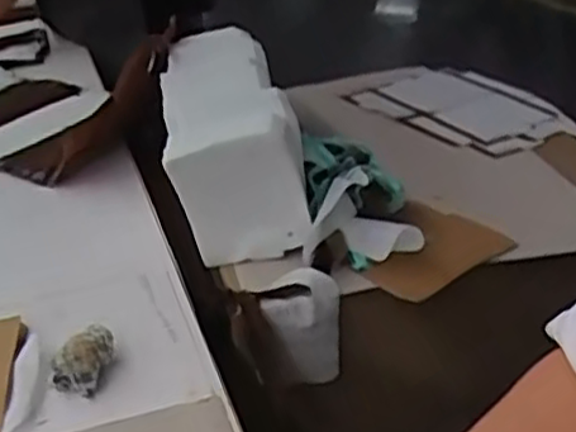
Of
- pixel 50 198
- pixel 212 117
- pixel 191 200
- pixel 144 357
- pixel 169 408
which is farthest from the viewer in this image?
pixel 50 198

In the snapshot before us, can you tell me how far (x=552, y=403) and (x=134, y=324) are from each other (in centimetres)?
34.7

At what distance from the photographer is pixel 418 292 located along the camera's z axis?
699mm

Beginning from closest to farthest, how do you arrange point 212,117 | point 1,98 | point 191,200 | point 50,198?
point 191,200
point 212,117
point 50,198
point 1,98

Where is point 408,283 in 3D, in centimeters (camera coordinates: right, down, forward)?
(10.3, 5.7, 70.4)

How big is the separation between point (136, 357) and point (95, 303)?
0.276 ft

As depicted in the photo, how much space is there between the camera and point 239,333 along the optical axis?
713mm

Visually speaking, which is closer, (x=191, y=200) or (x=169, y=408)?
(x=169, y=408)

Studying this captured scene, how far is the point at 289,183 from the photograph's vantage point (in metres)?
0.761

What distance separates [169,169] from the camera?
0.693 m

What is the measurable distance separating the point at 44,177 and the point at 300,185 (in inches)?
12.31

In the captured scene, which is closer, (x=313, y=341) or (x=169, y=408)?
(x=169, y=408)

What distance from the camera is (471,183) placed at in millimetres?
926

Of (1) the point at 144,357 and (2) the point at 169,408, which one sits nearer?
(2) the point at 169,408

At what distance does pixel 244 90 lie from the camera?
32.93 inches

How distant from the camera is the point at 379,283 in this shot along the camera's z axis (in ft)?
2.309

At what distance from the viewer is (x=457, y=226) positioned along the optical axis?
2.566 ft

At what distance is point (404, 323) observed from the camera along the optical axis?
71.3 cm

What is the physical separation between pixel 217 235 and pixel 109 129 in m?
0.259

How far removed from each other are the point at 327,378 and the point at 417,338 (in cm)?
8.7

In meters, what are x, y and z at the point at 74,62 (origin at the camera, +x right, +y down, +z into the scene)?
(-0.346, -0.248, 1.333)

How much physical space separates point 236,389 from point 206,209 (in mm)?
160

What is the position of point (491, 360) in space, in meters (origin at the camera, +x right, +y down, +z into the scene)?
(0.192, 0.136, 0.776)
